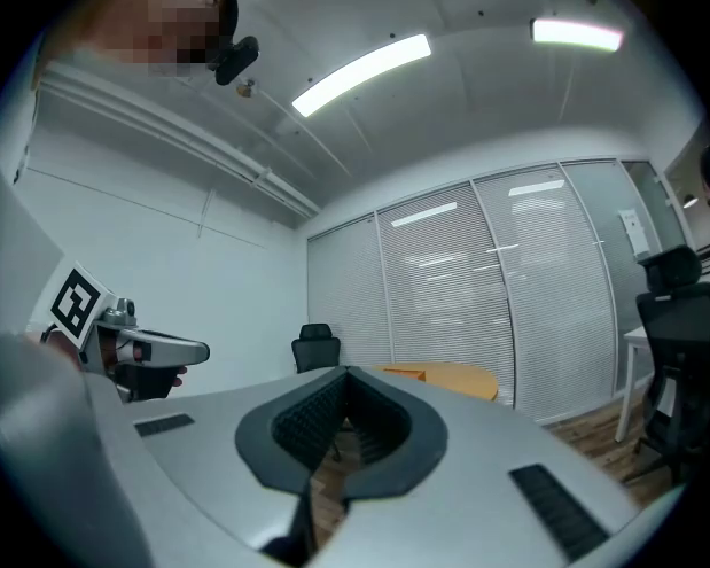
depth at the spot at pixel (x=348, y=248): 2.11 meters
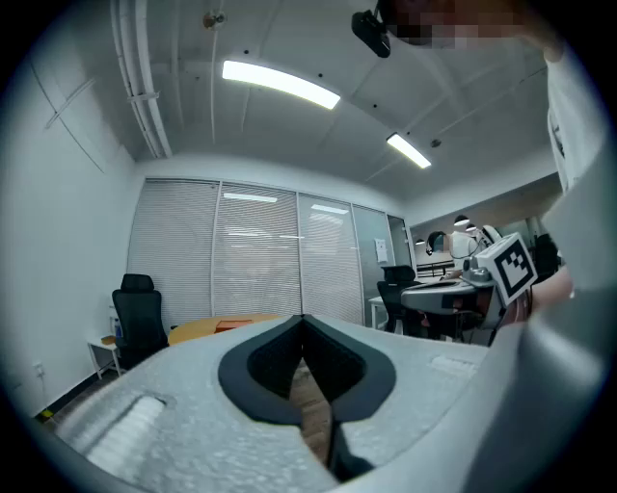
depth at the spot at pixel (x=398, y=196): 3.67 meters
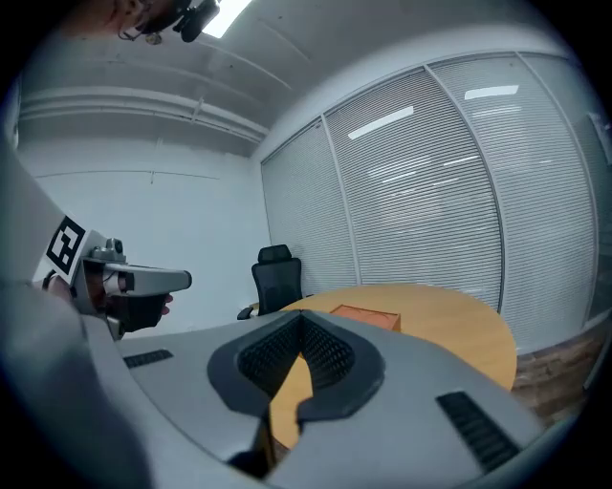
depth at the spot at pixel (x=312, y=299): 0.90 meters
